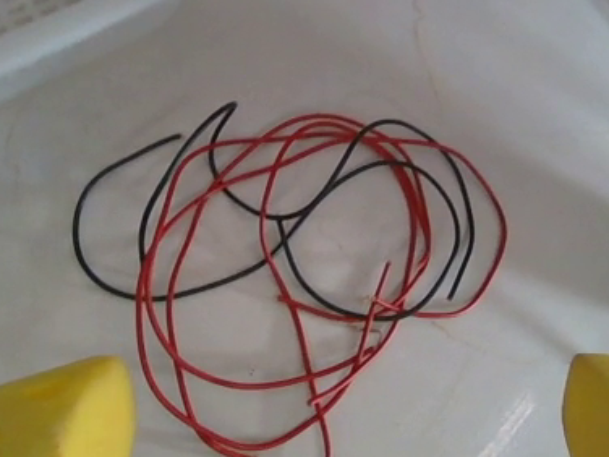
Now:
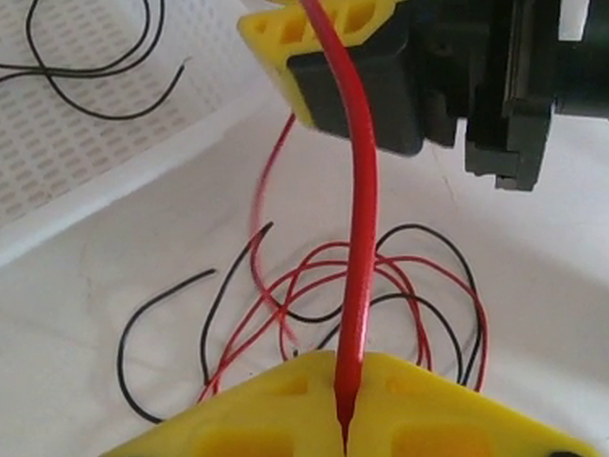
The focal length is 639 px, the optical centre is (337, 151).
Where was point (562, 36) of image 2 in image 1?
moved
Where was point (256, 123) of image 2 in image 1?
[218, 1]
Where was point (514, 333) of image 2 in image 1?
[500, 242]
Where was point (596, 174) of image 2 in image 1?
[591, 79]
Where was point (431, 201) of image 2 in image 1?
[414, 98]
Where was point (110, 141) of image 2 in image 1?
[45, 10]
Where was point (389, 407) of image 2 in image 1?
on the gripper
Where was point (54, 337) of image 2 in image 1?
out of view
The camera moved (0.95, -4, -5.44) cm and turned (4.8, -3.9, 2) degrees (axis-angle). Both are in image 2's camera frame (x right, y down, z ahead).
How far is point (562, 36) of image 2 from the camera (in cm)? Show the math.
Match in image 1: it moved, so can't triangulate
Depth by eye ~ 16.7 cm
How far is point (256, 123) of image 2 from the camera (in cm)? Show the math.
Match in image 1: (218, 1)
Lens distortion: small
Without the rotation = (218, 1) rotated by (-4.8, 3.9, -2) degrees = (260, 61)
Parallax in y = 61 - 123 = -62 px
Pixels from centre = 61 - 151 = -90 px
Depth = (focal length * move down - pixels from centre * move ahead) / parallax = (639 * (-4) - (-90) * (-5.44)) / (-62) = (-2556 - 489.6) / (-62) = -3045.6 / (-62) = 49.1 cm
